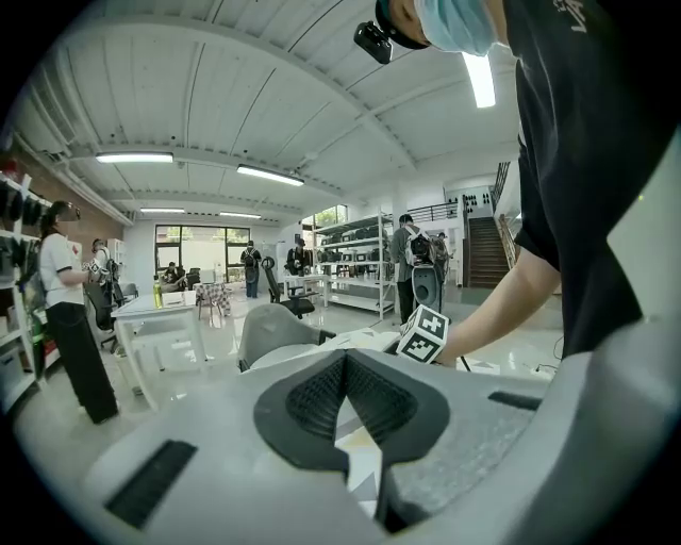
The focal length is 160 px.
**From the camera's point of view, which is nearer: pixel (x=337, y=316) or pixel (x=334, y=197)? Reply in plain English.**
Looking at pixel (x=337, y=316) and pixel (x=334, y=197), what sits nearer the lens is pixel (x=337, y=316).

**Straight-line distance, pixel (x=337, y=316) to pixel (x=472, y=331)? Reply in plain English.**
Measured point to point, pixel (x=337, y=316) and pixel (x=472, y=331) are 2.88 metres apart.

**Report the depth value at pixel (x=472, y=331). Reply in plain English.**
The camera is separated from pixel (x=472, y=331) by 0.25 metres.

**How far away from the viewer does pixel (x=260, y=242) sit? Reply in plain English.**
The distance between the lens and pixel (x=260, y=242) is 4.89 metres.

**What is the depth value of pixel (x=313, y=187)? Reply in plain English.**
Seen from the camera, pixel (x=313, y=187) lies at a depth of 3.34 metres.

**Distance to pixel (x=462, y=233) exceeds distance to pixel (x=381, y=232) by how much? Reply in plain English.**
The additional distance from the camera to pixel (x=462, y=233), beyond pixel (x=381, y=232), is 1.10 metres.

